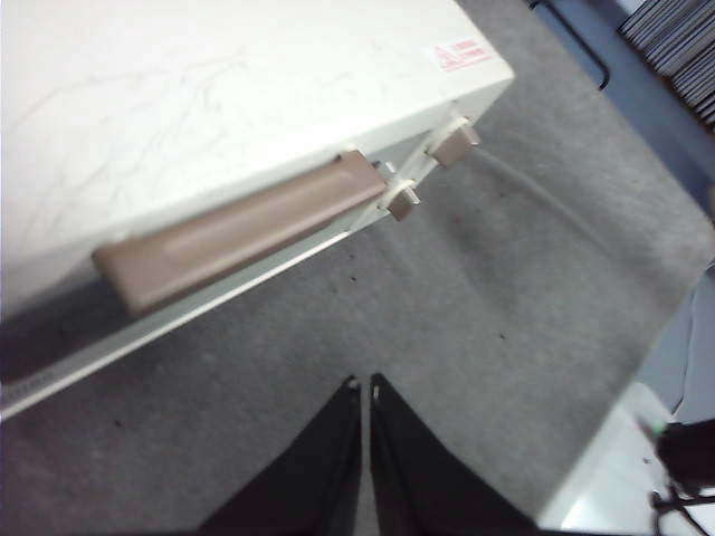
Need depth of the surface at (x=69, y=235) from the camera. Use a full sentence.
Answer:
Looking through the camera, the surface at (x=69, y=235) is about 0.17 m away.
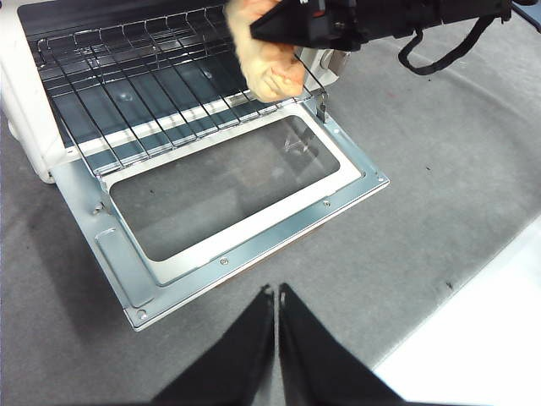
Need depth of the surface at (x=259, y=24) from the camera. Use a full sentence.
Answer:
Looking through the camera, the surface at (x=259, y=24) is about 0.30 m away.
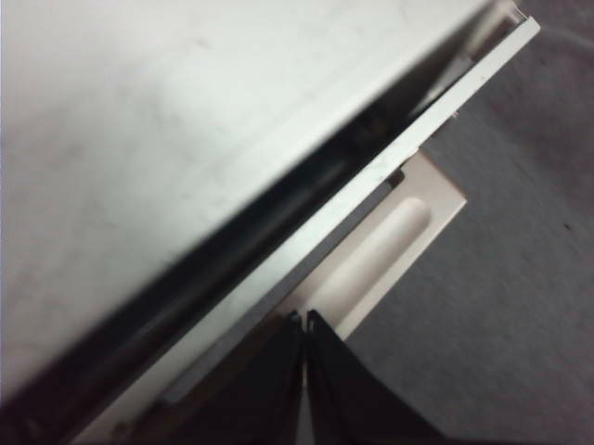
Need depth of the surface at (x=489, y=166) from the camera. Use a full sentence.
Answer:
Looking through the camera, the surface at (x=489, y=166) is about 0.39 m away.
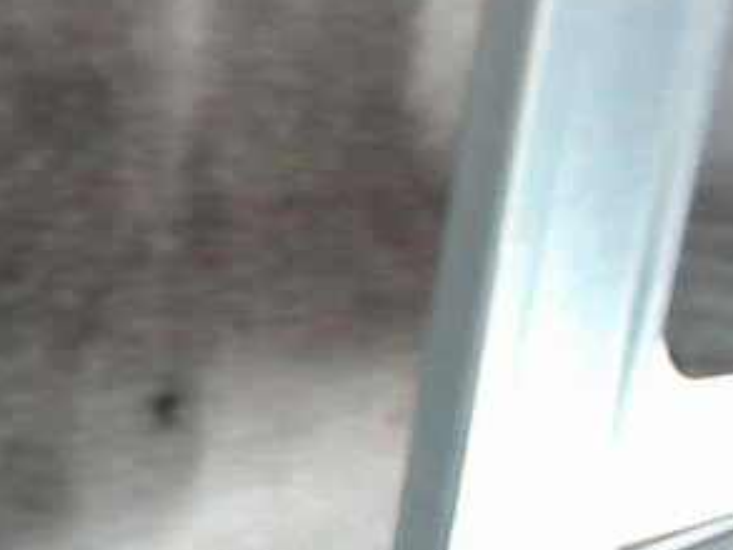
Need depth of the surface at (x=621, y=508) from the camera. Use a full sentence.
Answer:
Looking through the camera, the surface at (x=621, y=508) is about 0.12 m away.
